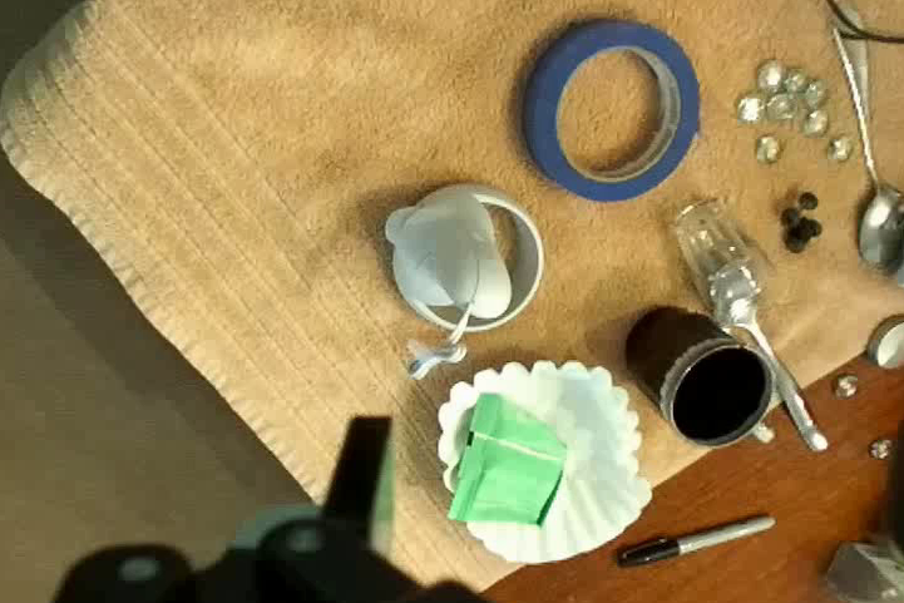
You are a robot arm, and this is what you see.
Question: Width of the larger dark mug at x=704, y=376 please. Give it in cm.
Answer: 6.6 cm.

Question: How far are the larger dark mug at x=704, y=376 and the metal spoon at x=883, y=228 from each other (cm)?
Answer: 18.2 cm.

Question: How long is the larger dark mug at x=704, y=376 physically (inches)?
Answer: 4.1 in.

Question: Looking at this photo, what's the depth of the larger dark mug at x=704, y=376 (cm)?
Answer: 61.0 cm.

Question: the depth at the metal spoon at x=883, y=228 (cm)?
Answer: 65.8 cm.

